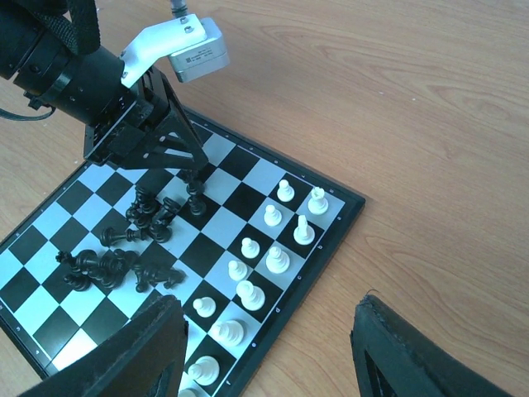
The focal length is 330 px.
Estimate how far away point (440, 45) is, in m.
0.384
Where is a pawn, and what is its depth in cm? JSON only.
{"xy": [204, 371], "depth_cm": 23.6}
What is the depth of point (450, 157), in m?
0.315
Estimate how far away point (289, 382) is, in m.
0.249
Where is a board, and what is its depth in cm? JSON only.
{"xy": [55, 322], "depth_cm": 28.2}
